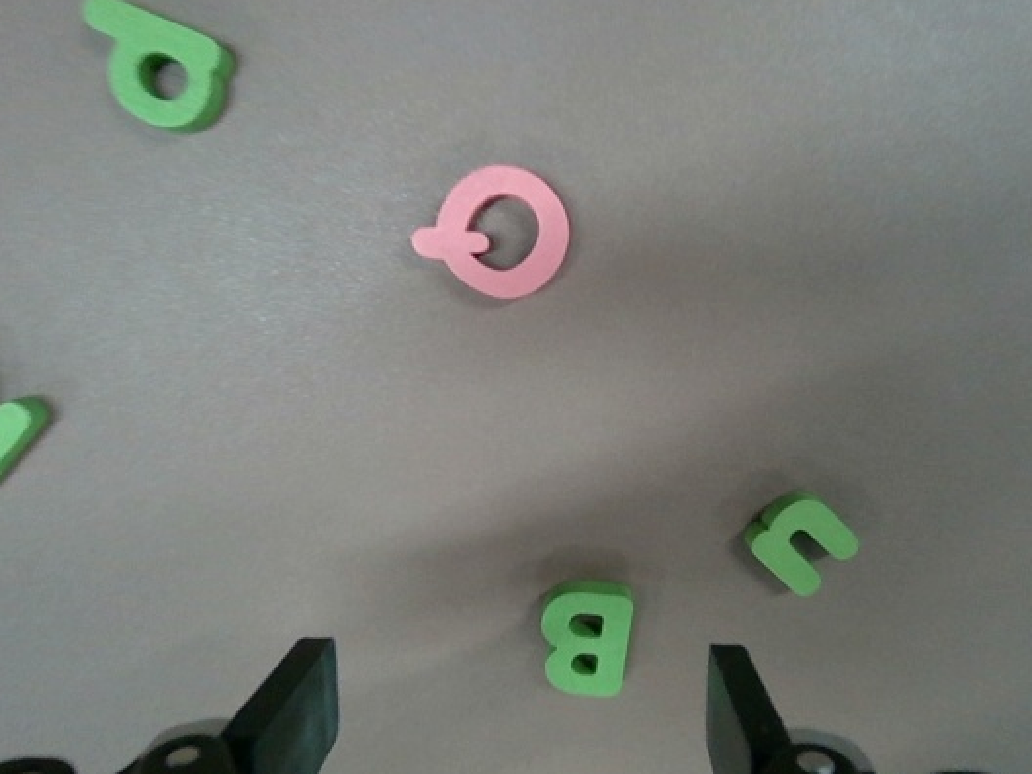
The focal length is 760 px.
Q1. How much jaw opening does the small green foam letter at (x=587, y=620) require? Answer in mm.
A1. 23 mm

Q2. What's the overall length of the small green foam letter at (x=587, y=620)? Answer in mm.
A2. 33 mm

